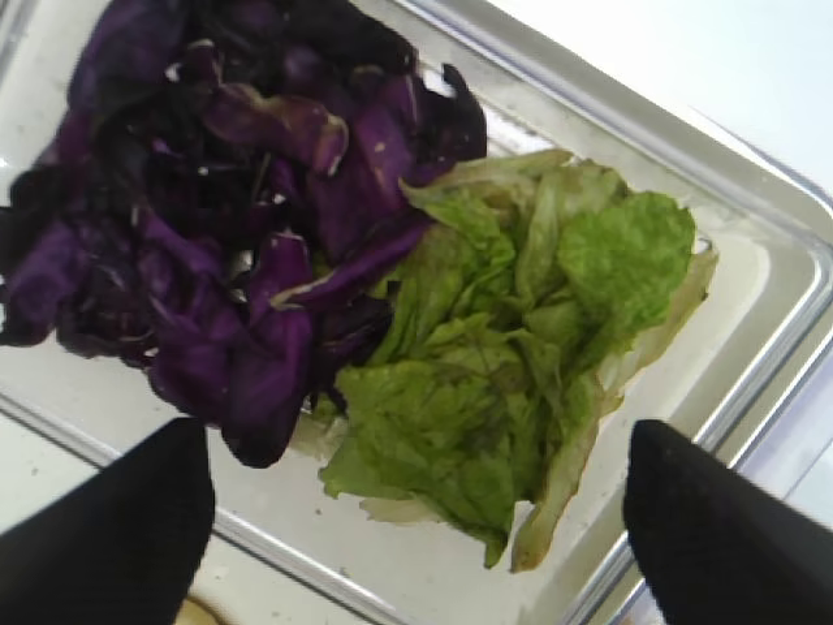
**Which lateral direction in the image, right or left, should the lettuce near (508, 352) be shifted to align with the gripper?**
Left

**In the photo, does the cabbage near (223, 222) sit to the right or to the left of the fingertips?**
Left

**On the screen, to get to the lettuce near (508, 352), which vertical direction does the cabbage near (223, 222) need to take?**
Down

